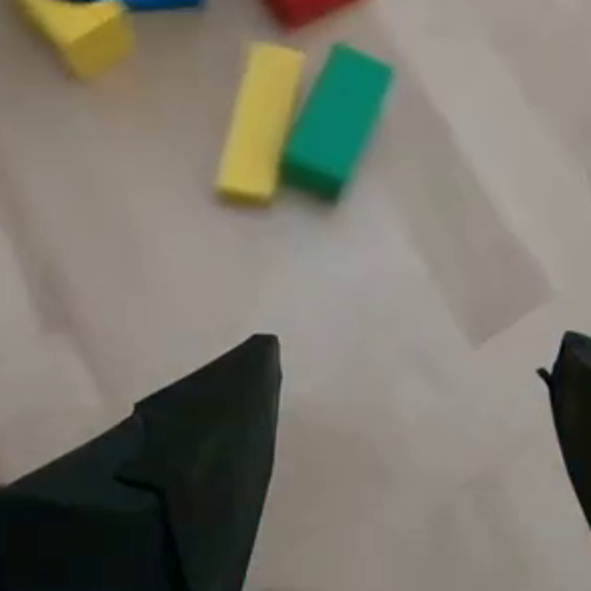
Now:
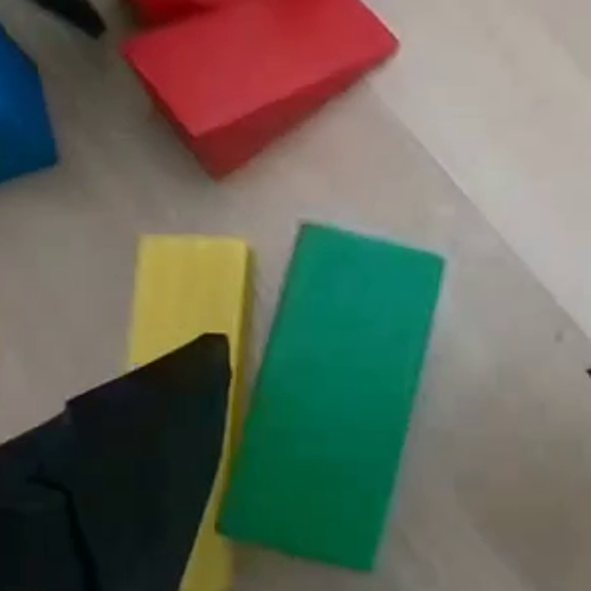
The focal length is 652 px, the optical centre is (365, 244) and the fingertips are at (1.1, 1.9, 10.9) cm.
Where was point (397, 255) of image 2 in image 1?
[374, 65]
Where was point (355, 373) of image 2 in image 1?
[348, 110]
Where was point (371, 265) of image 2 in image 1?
[362, 67]
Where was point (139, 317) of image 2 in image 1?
[245, 86]
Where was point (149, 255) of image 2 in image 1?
[256, 54]
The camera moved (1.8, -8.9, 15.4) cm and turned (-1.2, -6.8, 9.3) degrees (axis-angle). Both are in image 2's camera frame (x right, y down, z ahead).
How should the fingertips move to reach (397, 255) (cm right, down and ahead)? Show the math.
Same point in image 1: (374, 65)
Lens distortion: small
Corrected for the turn = (374, 65) rotated by (1.2, 6.8, -9.3) degrees = (421, 44)
Parallax in y = 44 - 255 = -211 px
Pixels from centre = 44 - 244 = -200 px
Depth = (focal length * move down - pixels from centre * move ahead) / parallax = (652 * (-8.9) - (-200) * 15.4) / (-211) = (-5802.8 - (-3080)) / (-211) = -2722.8 / (-211) = 12.9 cm
Right of the camera = (x - centre x) * depth / focal length = (397 - 365) * 12.9 / 652 = 0.6 cm
Down from the camera = (y - centre y) * depth / focal length = (255 - 244) * 12.9 / 652 = 0.2 cm
From the fingertips = (right, down, depth) - fingertips = (0.6, 0.2, 12.9) - (1.1, 1.9, 10.9) = (-0.5, -1.7, 2.0) cm
Between the fingers? no
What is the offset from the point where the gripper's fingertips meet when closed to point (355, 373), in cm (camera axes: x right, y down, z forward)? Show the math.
Same point in image 1: (348, 110)
Lens distortion: small
Corrected for the turn = (348, 110) rotated by (1.2, 6.8, -9.3) degrees = (403, 94)
Parallax in y = 94 - 373 = -279 px
Pixels from centre = 94 - 244 = -150 px
Depth = (focal length * move down - pixels from centre * move ahead) / parallax = (652 * (-8.9) - (-150) * 15.4) / (-279) = (-5802.8 - (-2310)) / (-279) = -3492.8 / (-279) = 12.5 cm
Right of the camera = (x - centre x) * depth / focal length = (355 - 365) * 12.5 / 652 = -0.2 cm
Down from the camera = (y - centre y) * depth / focal length = (373 - 244) * 12.5 / 652 = 2.5 cm
From the fingertips = (right, down, depth) - fingertips = (-0.2, 2.5, 12.5) - (1.1, 1.9, 10.9) = (-1.3, 0.6, 1.6) cm
Between the fingers? maybe
